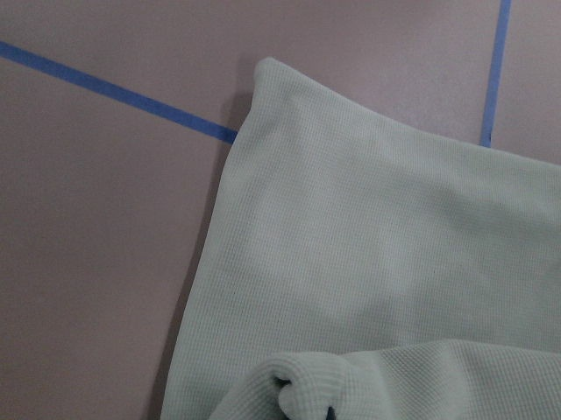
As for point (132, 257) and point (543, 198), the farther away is point (543, 198).
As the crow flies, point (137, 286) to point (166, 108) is 11.9 centimetres.
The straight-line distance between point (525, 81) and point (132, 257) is 34.2 centimetres.
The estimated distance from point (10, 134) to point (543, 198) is 38.2 centimetres.
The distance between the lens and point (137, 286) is 24.6 centimetres.
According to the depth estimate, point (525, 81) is 34.4 centimetres from the camera.
